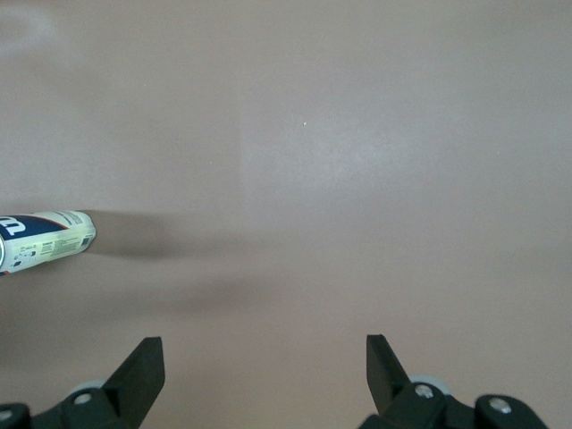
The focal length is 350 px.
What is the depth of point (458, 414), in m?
0.100
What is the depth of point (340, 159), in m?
0.592
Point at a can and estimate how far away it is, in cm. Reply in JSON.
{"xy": [45, 239], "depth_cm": 46.6}
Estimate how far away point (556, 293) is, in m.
0.613
